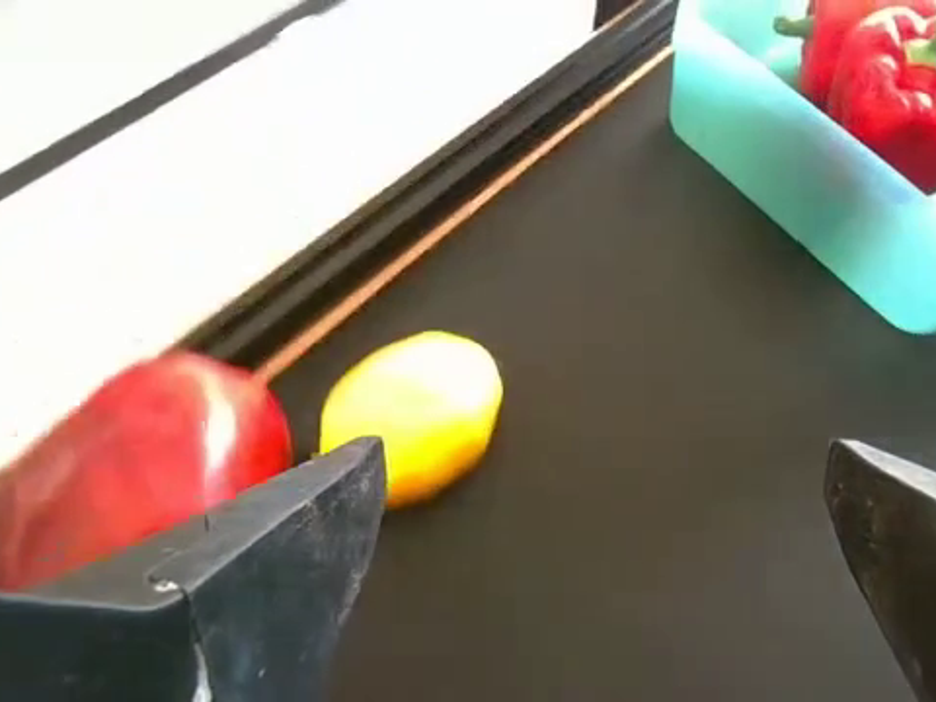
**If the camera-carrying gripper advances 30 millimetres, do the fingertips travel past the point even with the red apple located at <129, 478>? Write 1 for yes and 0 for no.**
0

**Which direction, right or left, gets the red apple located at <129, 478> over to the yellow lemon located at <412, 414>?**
Right.

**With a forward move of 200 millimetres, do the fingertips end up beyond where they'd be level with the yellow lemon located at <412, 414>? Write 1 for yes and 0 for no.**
1

